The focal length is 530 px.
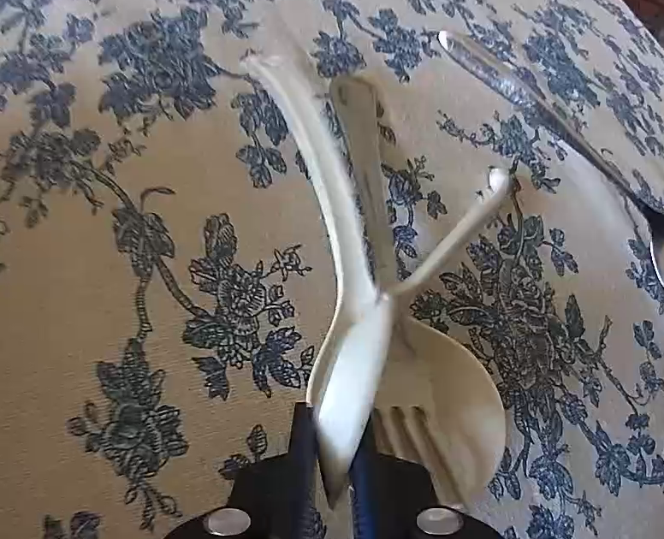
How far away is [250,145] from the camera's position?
0.604ft

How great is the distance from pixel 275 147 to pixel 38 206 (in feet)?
0.282

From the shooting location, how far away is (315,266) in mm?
169

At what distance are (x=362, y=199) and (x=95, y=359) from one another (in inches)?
4.11

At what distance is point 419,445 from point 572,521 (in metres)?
0.072

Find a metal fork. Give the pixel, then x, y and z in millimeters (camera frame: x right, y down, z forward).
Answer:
(407, 432), at (21, 44, 138)

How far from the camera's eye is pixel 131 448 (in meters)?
0.127

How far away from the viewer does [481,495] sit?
149 millimetres

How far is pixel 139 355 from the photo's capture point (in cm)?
14.0

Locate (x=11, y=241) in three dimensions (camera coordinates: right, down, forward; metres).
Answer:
(-0.100, -0.009, 0.142)

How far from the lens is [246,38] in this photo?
0.210 metres

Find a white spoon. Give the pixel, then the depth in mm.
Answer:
[346,383], 125 mm

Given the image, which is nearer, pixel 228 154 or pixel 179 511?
pixel 179 511

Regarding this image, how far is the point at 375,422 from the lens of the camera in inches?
5.44

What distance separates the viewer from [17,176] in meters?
0.152

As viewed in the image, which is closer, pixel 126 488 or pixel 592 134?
pixel 126 488

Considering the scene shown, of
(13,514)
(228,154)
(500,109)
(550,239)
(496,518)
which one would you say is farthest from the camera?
(500,109)

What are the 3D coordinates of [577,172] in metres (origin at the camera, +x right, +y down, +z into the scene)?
(0.120, -0.048, 0.236)

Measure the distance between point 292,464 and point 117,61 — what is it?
0.168m
